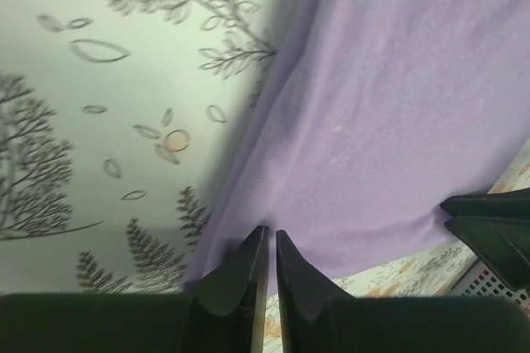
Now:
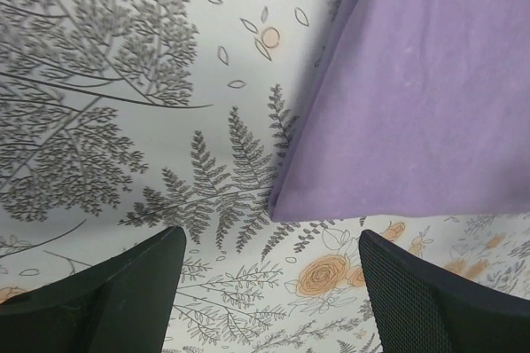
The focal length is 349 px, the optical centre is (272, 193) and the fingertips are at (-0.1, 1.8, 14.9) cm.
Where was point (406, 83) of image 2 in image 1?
[332, 160]
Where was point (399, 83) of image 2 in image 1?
[324, 161]
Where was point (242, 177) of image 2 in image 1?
[148, 283]
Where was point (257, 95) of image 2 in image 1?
[162, 201]
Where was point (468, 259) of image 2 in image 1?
[383, 285]
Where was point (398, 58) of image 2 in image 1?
[326, 138]
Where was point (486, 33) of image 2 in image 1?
[417, 107]
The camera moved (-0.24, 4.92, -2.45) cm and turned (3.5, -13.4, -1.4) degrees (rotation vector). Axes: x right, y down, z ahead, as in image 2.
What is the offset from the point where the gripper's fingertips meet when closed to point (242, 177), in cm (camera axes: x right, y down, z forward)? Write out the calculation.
In image 1: (148, 283)
Lens distortion: small
Corrected for the turn = (148, 283) rotated by (-3.5, 13.4, 1.4) degrees = (231, 299)
Parallax in y = 299 - 177 = 122 px
Pixels from centre = 299 - 193 = 106 px
Depth = (focal length × move down - pixels from centre × move ahead) / parallax = (349 × 4.92 - 106 × (-2.45)) / 122 = (1717.08 - (-259.7)) / 122 = 1976.78 / 122 = 16.2 cm
Right of the camera = (x - centre x) × depth / focal length = (242 - 272) × 16.2 / 349 = -1.4 cm
Down from the camera = (y - centre y) × depth / focal length = (177 - 193) × 16.2 / 349 = -0.7 cm
Offset = (right, down, depth) - fingertips = (-1.4, -0.7, 16.2) - (-0.1, 1.8, 14.9) = (-1.3, -2.5, 1.3) cm
Would the fingertips close on that exact spot? no
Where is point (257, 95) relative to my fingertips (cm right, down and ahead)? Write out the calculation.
In image 1: (162, 201)
Lens distortion: small
Corrected for the turn = (162, 201) rotated by (-3.5, 13.4, 1.4) degrees = (246, 220)
Parallax in y = 220 - 95 = 125 px
Pixels from centre = 220 - 193 = 27 px
Depth = (focal length × move down - pixels from centre × move ahead) / parallax = (349 × 4.92 - 27 × (-2.45)) / 125 = (1717.08 - (-66.15)) / 125 = 1783.23 / 125 = 14.3 cm
Right of the camera = (x - centre x) × depth / focal length = (257 - 272) × 14.3 / 349 = -0.6 cm
Down from the camera = (y - centre y) × depth / focal length = (95 - 193) × 14.3 / 349 = -4.0 cm
Offset = (right, down, depth) - fingertips = (-0.6, -4.0, 14.3) - (-0.1, 1.8, 14.9) = (-0.5, -5.8, -0.6) cm
Would the fingertips close on that exact spot? no
